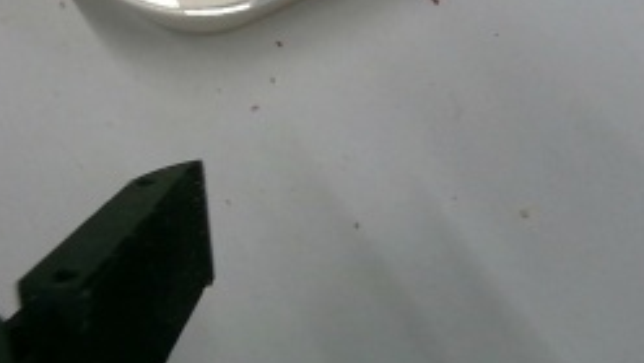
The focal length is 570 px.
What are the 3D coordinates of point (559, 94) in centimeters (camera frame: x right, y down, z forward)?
(7.1, -2.6, 16.1)

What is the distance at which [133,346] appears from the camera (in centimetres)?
7.4

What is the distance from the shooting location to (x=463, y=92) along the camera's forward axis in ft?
0.517

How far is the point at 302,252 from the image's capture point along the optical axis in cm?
13.8

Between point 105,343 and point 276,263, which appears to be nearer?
point 105,343

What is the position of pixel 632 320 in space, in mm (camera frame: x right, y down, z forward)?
(80, 36, 140)

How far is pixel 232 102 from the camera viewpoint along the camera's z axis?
5.89 inches

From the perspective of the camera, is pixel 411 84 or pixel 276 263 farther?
pixel 411 84

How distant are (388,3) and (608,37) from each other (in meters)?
0.073

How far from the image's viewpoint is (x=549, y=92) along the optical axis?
16.1 cm

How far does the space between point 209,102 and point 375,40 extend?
0.164ft

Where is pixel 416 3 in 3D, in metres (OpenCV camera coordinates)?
(0.029, -0.054, 0.166)

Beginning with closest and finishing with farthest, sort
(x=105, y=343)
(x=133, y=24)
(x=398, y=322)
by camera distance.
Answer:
1. (x=105, y=343)
2. (x=398, y=322)
3. (x=133, y=24)

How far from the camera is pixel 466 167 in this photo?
15.0cm

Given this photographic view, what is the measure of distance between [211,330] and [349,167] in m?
0.051

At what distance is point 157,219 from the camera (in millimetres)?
79

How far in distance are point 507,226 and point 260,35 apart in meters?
0.085

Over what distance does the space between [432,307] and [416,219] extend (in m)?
0.022

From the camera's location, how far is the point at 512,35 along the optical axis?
0.546ft

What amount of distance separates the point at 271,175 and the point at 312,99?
24mm

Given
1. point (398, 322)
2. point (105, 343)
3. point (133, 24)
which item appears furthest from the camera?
point (133, 24)

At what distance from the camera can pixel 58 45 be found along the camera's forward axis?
15.0 centimetres

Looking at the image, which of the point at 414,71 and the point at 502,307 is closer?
the point at 502,307
